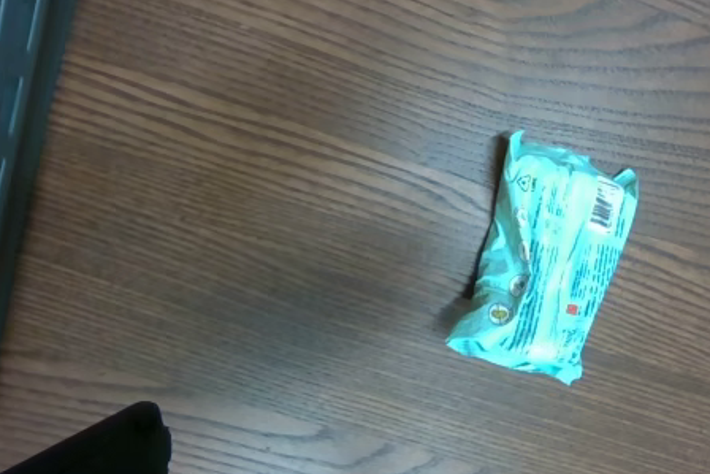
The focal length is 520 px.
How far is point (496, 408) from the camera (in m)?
0.31
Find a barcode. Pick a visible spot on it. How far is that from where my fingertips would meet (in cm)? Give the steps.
Where the fingertips would meet: at (417, 434), depth ≈ 9.5 cm
Barcode: at (607, 192), depth ≈ 27.4 cm
Forward = object depth - fingertip depth = 27.4 - 9.5 = 17.9 cm
Right of the fingertips ≈ 9.9 cm
Down from the fingertips ≈ -6.6 cm
Straight-line distance = √(forward² + right² + down²) = √(17.9² + 9.9² + (-6.6)²) = 21.5 cm
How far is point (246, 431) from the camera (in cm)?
30.0
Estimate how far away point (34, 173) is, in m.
0.27
